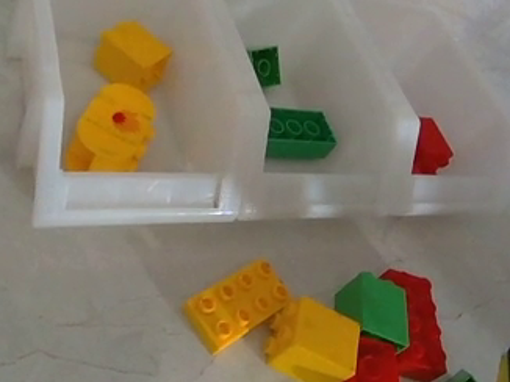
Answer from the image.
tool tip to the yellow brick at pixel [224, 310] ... 26.2 centimetres.
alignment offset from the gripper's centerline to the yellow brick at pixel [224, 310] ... Right: 1.1 centimetres, down: 17.3 centimetres.
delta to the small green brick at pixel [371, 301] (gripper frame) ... Right: 9.9 centimetres, down: 18.2 centimetres, forward: 21.3 centimetres.
